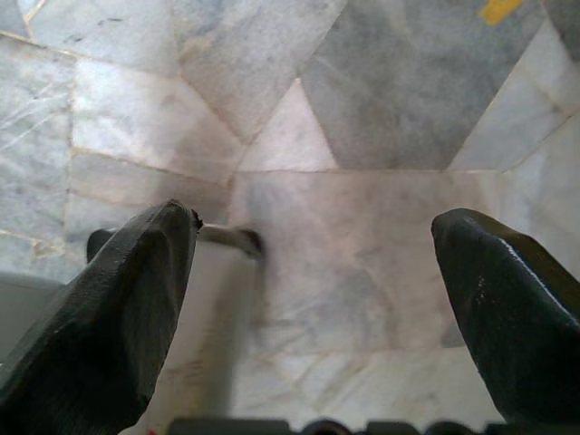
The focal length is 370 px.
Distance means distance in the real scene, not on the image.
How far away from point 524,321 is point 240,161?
23.94 inches

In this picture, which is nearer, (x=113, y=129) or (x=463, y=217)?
(x=463, y=217)

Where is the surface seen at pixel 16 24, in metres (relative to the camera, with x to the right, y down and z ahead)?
(-0.462, -0.316, 0.618)

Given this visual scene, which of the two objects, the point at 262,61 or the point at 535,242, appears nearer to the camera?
the point at 535,242

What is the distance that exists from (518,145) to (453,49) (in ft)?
0.722

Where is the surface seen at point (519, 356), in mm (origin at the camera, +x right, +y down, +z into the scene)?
(42, 26, 66)

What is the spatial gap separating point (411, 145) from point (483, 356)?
0.645 m

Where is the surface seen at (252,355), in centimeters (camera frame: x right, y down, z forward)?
(-7.0, 26.3, 66.9)

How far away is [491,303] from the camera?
0.242 feet

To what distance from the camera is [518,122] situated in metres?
0.692

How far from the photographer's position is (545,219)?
701 millimetres

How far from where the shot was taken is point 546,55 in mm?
692

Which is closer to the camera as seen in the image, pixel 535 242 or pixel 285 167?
pixel 535 242

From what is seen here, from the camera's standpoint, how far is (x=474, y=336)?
0.080 meters

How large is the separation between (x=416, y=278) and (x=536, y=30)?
0.520 metres

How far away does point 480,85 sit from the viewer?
2.242ft

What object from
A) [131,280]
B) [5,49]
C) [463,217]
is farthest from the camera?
[5,49]

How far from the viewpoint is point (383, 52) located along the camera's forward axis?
0.668 metres

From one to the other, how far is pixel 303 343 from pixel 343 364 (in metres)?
0.088

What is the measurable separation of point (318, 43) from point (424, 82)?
8.21 inches

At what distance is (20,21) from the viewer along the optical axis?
0.619m

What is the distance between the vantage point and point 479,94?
683mm

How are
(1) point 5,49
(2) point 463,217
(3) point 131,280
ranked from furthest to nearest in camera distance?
(1) point 5,49, (2) point 463,217, (3) point 131,280
